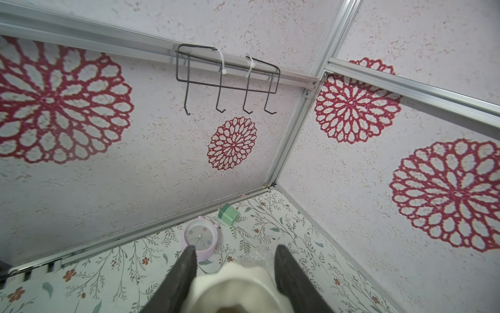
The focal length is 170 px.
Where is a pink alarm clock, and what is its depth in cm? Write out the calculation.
Pixel: (200, 238)
Endpoints: (184, 229), (215, 248)
Apparent span = √((215 - 184)² + (248 - 229)²) = 36 px
Physical span ≈ 8.6 cm
Depth = focal length × physical span / apparent span = 170 × 8.6 / 36 = 40.6 cm
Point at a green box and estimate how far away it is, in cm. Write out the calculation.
Pixel: (228, 214)
Endpoints: (220, 208), (235, 220)
Apparent span = √((235 - 220)² + (220 - 208)²) = 19 px
Physical span ≈ 5.2 cm
Depth = focal length × physical span / apparent span = 170 × 5.2 / 19 = 46.5 cm
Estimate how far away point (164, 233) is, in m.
0.420
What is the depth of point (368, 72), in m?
0.400
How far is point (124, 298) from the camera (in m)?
0.307
